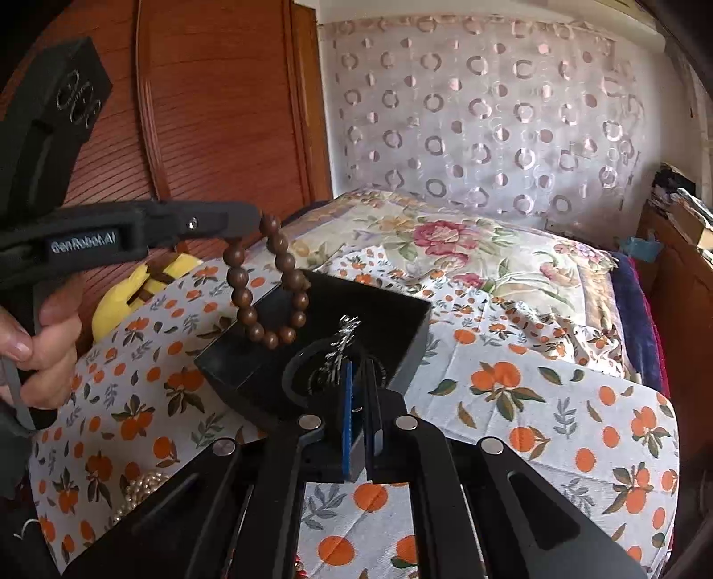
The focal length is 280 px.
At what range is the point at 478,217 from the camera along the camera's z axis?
1.135m

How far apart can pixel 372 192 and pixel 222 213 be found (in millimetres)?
1358

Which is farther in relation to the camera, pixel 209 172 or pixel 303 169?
pixel 303 169

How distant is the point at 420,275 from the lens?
0.813 metres

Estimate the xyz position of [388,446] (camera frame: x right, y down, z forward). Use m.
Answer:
(0.010, 0.043, 0.073)

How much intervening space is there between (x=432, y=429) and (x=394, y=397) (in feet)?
0.075

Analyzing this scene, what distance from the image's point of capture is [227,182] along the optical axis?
88.7 cm

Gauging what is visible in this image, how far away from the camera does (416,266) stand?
2.840ft

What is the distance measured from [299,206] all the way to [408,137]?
1079 mm

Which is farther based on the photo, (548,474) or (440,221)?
(440,221)

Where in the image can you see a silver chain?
(343, 338)

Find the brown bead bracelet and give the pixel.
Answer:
[268,285]

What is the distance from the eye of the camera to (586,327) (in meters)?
0.500

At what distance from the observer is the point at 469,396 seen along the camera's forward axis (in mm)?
191

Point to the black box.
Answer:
[401,352]

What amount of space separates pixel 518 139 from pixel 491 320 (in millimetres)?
1504

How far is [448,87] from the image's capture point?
1.347 m

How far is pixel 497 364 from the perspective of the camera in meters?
0.209

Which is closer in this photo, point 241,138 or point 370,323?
point 370,323

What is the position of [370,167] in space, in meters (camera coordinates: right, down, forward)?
(0.123, -1.065, 2.019)
